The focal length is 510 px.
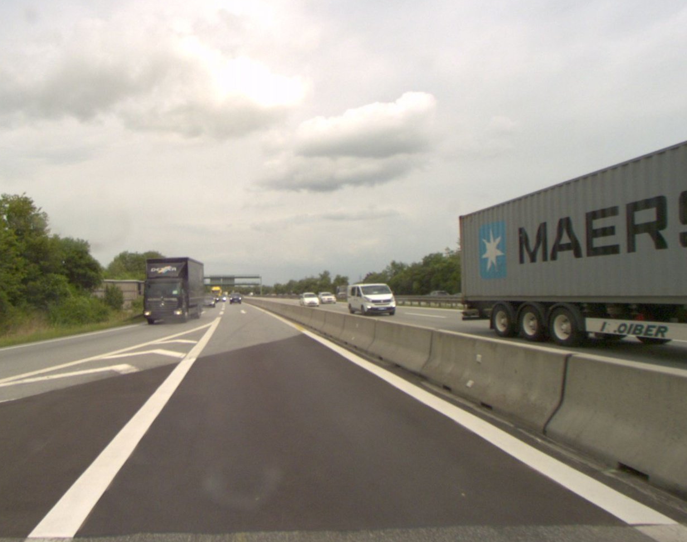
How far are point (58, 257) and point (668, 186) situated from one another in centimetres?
2901

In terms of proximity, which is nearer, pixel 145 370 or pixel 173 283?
pixel 145 370

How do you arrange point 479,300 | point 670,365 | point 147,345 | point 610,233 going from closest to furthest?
point 670,365, point 610,233, point 147,345, point 479,300

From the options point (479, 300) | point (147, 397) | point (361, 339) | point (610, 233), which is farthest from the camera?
point (479, 300)

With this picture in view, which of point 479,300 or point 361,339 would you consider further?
point 479,300

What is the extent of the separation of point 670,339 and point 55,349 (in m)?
16.3

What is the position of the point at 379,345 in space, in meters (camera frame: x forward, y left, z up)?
(11.89, -0.65, -1.71)

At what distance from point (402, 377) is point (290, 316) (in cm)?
2123

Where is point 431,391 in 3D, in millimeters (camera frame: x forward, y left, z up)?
(8257, -1227, -1878)

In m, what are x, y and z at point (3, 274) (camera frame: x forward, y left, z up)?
(22.22, 17.03, -0.10)

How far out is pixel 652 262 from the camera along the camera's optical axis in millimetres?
11312

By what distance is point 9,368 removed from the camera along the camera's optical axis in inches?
436

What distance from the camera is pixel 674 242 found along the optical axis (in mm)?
10785

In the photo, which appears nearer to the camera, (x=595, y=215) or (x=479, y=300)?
(x=595, y=215)

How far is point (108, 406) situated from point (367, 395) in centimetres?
396

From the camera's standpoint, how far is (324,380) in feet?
30.2

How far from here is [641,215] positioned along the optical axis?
37.9 ft

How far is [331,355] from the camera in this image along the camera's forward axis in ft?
41.5

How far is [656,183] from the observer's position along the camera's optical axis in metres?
11.2

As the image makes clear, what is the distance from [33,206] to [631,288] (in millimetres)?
29521

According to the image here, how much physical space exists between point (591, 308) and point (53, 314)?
25974 mm

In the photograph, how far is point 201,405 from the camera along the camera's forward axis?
722 centimetres

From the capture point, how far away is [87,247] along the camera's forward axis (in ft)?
103
